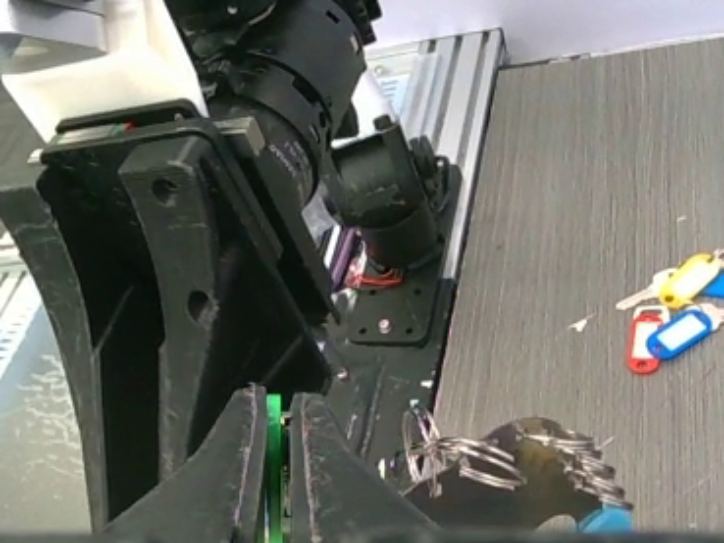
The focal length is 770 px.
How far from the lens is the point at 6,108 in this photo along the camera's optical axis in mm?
3035

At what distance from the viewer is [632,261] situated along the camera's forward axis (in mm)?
615

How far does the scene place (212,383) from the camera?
0.681 ft

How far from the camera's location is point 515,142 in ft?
2.443

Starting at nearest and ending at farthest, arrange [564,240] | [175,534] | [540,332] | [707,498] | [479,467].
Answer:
[175,534], [707,498], [479,467], [540,332], [564,240]

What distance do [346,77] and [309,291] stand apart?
9.4 cm

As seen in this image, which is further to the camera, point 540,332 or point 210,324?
point 540,332

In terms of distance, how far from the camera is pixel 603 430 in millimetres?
533

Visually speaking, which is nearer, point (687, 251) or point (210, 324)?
point (210, 324)

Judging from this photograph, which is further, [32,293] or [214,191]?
[32,293]

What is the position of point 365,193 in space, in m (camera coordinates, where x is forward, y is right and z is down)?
(0.584, 0.002, -0.058)

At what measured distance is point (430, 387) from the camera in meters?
0.598

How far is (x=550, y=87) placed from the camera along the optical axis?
778 millimetres

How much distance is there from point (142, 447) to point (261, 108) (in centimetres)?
11.5

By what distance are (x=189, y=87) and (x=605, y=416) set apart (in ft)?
1.386

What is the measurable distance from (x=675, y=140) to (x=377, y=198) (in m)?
0.274

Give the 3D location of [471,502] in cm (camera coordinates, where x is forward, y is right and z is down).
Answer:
(52.7, 7.5, 15.9)

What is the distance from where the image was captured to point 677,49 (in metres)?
0.750

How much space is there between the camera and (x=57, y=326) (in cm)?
22.4

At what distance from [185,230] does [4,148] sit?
9.712 feet

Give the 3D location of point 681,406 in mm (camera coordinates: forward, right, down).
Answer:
(527, 212, 91)

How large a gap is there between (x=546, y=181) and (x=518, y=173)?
28mm

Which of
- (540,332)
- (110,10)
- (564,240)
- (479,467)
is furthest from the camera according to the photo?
(564,240)
